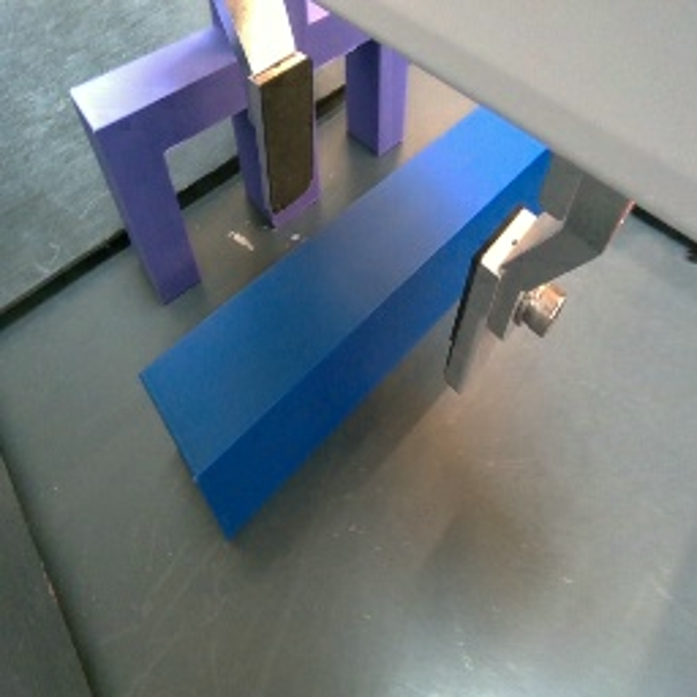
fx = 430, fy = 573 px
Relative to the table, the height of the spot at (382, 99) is 3 cm.
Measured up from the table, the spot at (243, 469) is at 2 cm.
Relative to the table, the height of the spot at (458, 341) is 4 cm.
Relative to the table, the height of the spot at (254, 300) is 4 cm.
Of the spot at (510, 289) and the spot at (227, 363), the spot at (227, 363) is lower.
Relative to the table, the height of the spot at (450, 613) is 0 cm.
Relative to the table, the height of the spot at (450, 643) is 0 cm.
